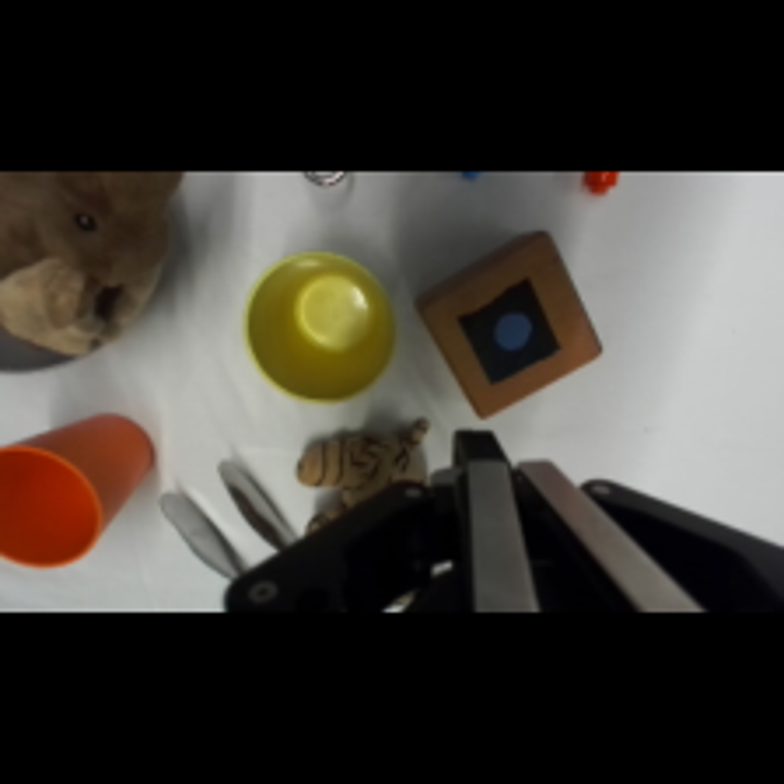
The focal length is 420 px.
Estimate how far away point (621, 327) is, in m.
0.30
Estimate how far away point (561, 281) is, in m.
0.26
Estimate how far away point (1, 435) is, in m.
0.32
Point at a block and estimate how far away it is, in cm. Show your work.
Pixel: (516, 323)
Edge pixels: (446, 360), (571, 290)
Size in pixels = √((571 − 446)² + (360 − 290)²) = 143 px
True size ≈ 8.8 cm
Distance from the camera = focal length × true size ÷ size in pixels = 420 × 8.8 ÷ 143 = 25.8 cm
